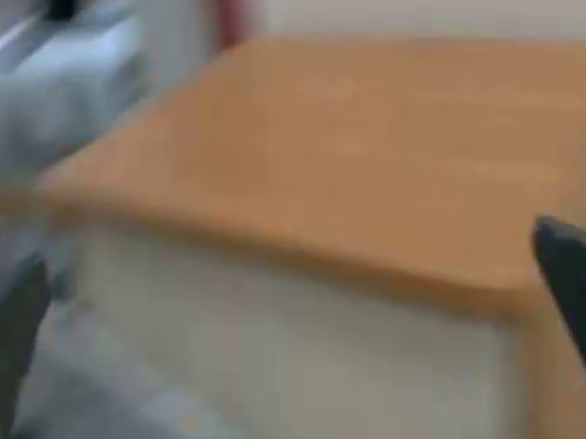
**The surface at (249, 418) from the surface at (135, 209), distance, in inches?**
5.6 in

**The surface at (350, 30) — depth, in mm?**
715 mm

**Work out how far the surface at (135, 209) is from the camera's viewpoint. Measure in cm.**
45.8 cm

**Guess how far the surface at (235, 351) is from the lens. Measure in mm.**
440 mm

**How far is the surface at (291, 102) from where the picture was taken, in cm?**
55.5 cm

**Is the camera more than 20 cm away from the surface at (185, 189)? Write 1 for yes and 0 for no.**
1

